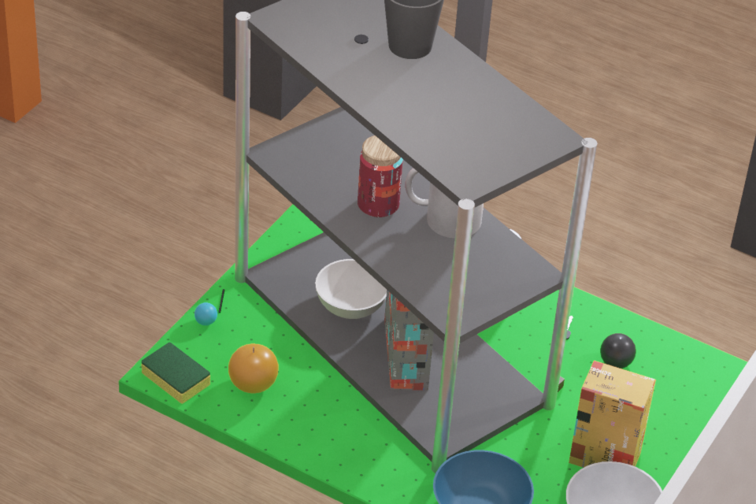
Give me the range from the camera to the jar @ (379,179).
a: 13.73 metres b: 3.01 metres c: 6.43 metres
b
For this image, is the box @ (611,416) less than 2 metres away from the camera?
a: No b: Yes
a
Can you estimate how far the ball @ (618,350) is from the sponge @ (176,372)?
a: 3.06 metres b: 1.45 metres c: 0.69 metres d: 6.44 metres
c
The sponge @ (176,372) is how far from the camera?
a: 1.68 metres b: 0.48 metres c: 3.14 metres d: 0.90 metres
c
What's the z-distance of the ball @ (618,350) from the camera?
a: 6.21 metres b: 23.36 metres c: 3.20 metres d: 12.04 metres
c
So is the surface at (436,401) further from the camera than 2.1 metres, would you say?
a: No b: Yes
b
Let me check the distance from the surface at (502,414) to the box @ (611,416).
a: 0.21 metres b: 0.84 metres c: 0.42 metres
a
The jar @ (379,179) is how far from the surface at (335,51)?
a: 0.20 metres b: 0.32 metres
a
